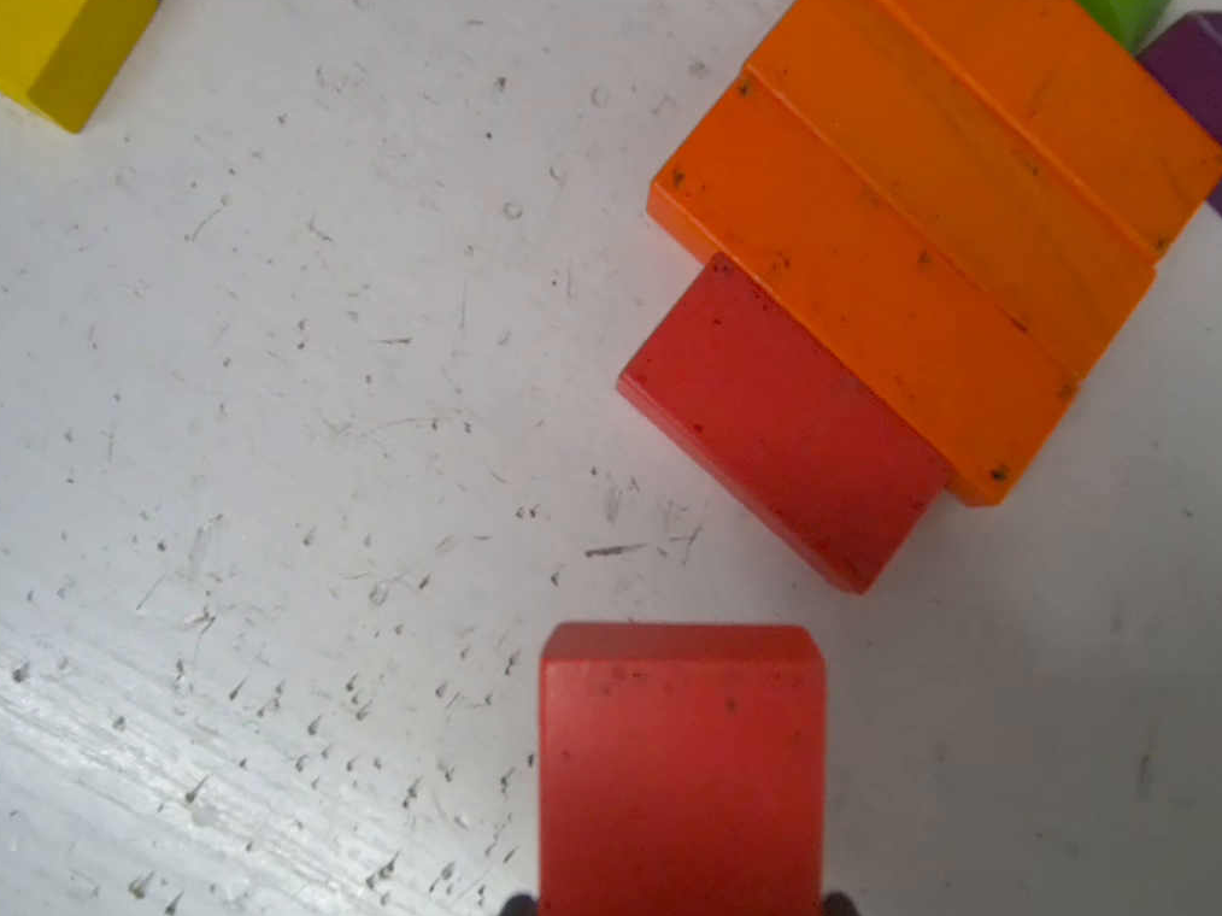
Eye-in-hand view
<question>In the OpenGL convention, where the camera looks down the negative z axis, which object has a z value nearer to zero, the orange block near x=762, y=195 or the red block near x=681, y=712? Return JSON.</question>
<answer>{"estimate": "the red block"}</answer>
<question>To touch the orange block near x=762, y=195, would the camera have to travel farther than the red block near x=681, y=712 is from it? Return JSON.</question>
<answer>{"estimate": "yes"}</answer>
